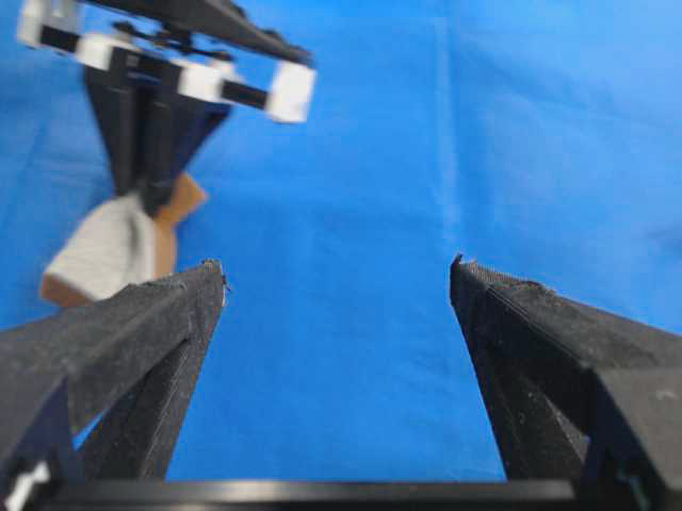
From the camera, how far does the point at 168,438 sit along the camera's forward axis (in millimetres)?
133

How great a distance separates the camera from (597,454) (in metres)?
0.091

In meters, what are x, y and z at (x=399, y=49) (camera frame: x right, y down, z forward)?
(0.052, -0.151, 0.506)

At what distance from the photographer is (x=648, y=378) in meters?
0.091

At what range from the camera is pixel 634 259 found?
0.404 meters

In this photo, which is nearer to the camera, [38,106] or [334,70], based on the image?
[38,106]

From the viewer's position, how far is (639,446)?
0.087 metres

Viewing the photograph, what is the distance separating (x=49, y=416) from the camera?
0.090 m

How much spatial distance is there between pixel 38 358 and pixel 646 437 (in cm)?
8.4

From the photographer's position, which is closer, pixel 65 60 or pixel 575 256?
pixel 575 256

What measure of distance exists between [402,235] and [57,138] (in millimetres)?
225

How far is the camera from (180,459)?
1.040 ft

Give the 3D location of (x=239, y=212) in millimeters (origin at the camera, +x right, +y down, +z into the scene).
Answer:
(-54, -23, 405)

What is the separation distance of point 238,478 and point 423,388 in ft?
0.336

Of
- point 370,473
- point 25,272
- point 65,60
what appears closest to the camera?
point 370,473

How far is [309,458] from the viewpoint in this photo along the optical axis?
0.321 m

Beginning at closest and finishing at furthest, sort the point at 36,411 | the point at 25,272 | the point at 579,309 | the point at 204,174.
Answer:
the point at 36,411 → the point at 579,309 → the point at 25,272 → the point at 204,174

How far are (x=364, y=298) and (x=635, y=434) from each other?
28.9cm

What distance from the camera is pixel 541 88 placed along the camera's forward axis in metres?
0.491

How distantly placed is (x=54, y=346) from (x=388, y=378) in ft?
0.856

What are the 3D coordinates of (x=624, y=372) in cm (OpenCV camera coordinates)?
(4.0, 1.7, 9.2)

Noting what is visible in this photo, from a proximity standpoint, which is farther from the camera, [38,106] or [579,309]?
[38,106]

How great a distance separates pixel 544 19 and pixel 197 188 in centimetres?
33.2
